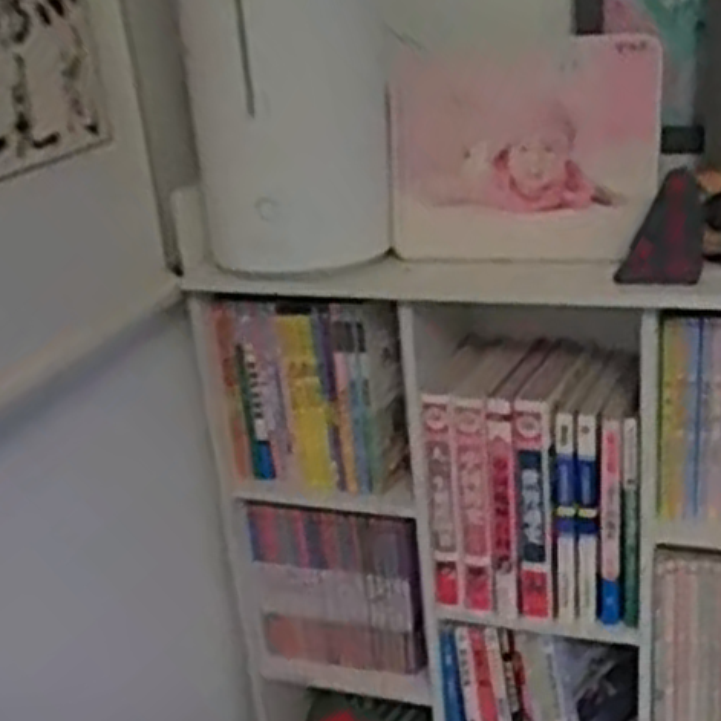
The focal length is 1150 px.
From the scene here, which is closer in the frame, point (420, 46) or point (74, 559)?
point (420, 46)

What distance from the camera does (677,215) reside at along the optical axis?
1.030 m

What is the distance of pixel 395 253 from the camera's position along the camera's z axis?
3.910 ft

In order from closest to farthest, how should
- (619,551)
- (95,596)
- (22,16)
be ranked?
(22,16) → (619,551) → (95,596)

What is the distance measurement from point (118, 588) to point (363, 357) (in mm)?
463

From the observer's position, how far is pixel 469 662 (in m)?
1.290

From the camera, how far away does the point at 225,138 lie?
1.151 metres

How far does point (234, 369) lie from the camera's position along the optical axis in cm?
127.0

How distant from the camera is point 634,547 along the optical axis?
1.148 metres

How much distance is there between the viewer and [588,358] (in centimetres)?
127.5

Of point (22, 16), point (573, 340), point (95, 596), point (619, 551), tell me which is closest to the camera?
point (22, 16)

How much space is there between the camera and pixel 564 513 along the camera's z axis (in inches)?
45.80

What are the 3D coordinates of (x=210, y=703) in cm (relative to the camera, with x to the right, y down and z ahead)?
(-20.2, 46.0, 152.2)

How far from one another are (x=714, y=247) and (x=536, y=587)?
394mm

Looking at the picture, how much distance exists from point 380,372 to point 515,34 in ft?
1.364

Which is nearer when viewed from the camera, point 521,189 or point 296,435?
point 521,189

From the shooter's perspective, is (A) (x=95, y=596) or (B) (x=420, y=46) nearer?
(B) (x=420, y=46)

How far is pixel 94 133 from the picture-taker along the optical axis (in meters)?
1.137

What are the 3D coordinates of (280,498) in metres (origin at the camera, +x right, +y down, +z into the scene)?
(-0.092, 0.160, 1.329)

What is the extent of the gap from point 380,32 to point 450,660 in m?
0.682

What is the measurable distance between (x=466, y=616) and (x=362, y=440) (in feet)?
0.732

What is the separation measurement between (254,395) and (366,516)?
0.183 m

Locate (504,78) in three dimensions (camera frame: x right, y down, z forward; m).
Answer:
(0.163, -0.316, 1.322)
